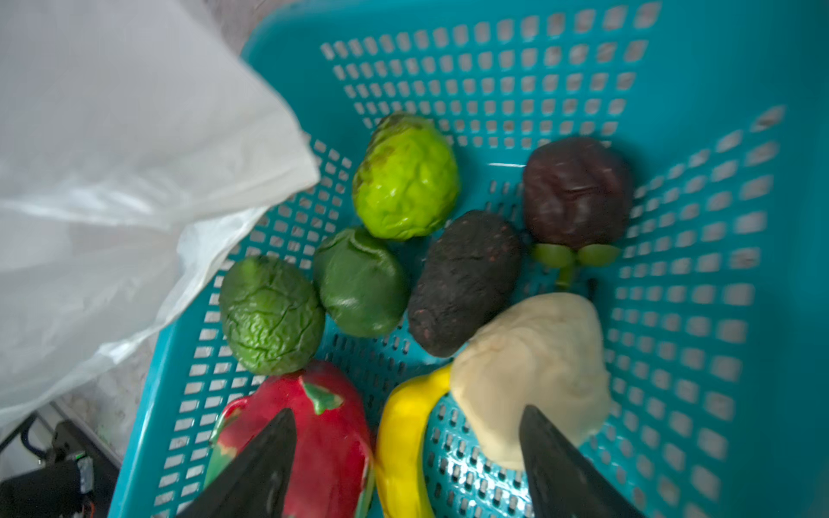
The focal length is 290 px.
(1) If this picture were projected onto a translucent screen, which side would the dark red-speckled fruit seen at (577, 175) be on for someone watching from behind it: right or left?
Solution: left
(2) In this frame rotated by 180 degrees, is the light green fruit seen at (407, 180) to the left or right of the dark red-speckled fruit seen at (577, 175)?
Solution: right
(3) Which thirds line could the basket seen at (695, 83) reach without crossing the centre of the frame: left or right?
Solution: right
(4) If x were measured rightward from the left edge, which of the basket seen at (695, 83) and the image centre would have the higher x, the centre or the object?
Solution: the object
